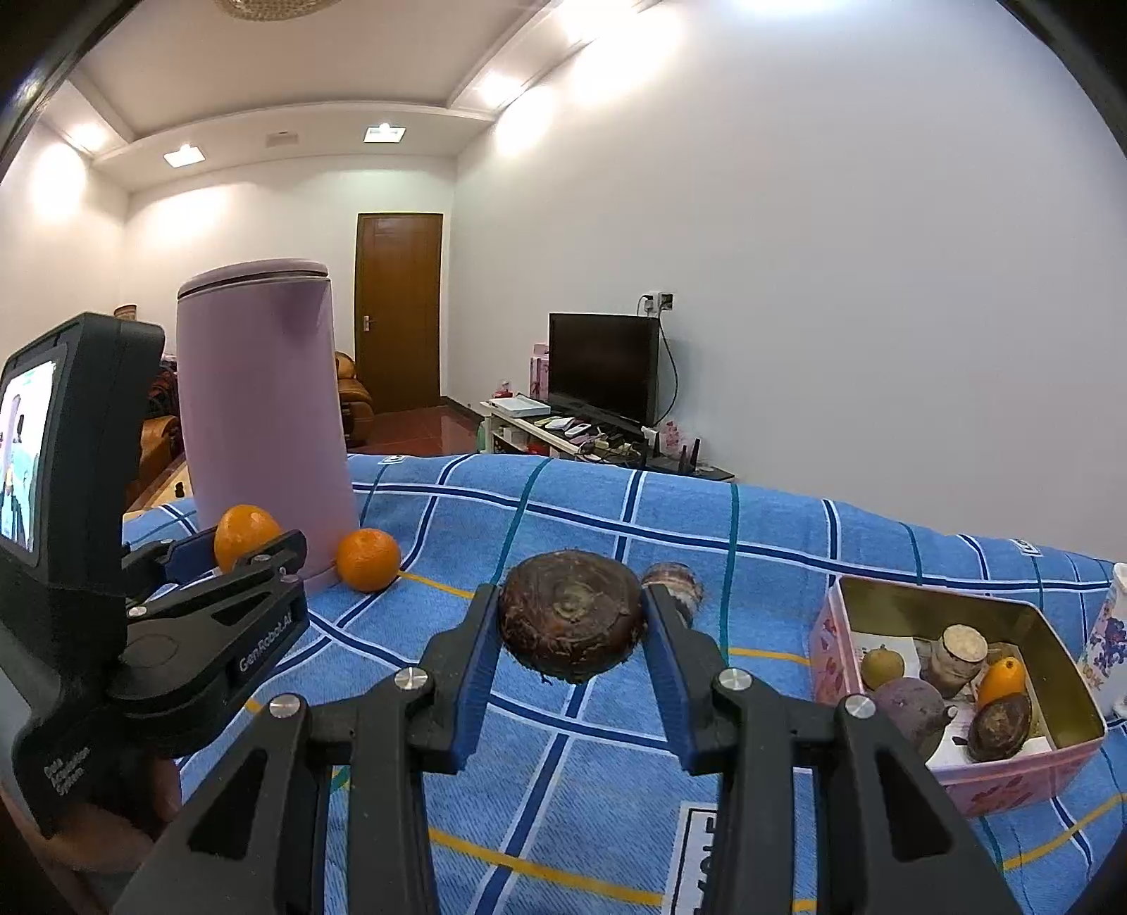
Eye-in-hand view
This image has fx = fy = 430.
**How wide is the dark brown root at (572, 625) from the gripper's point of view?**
0.038 m

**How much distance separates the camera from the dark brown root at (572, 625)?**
0.099 m

